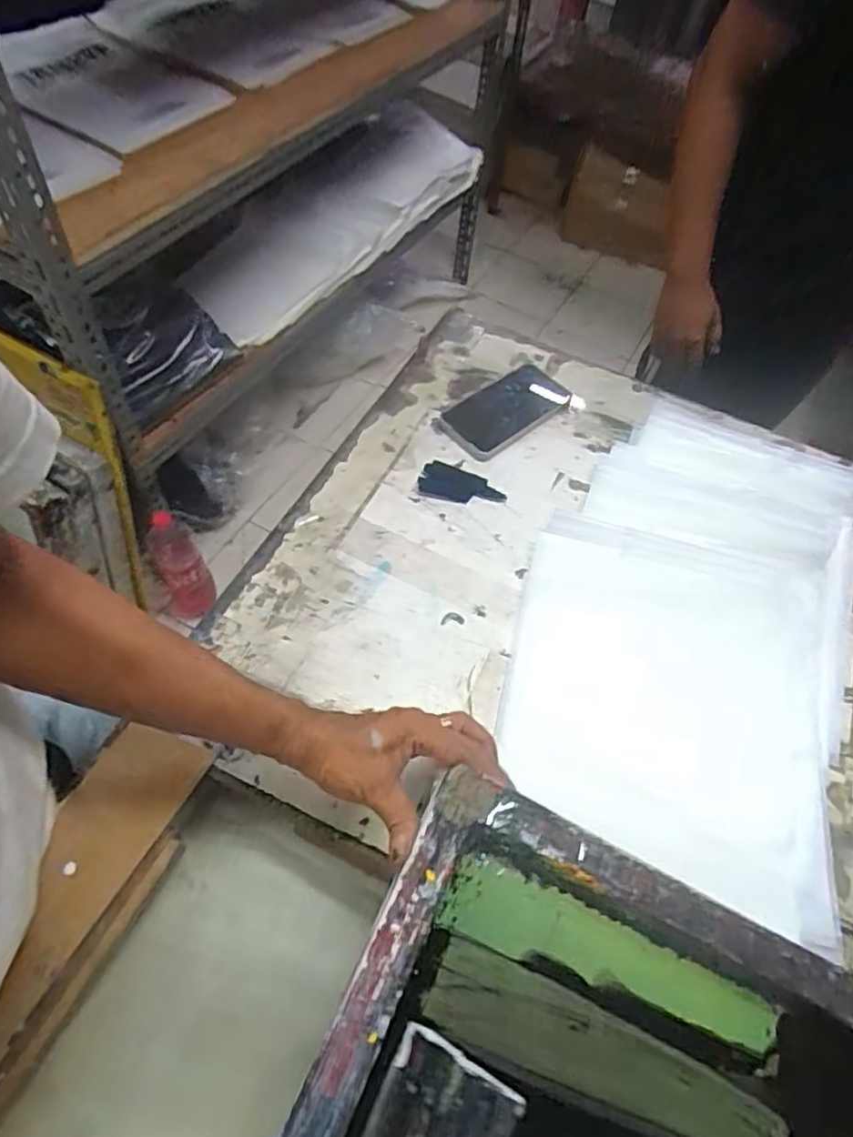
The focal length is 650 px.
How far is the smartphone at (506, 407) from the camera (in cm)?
77.3
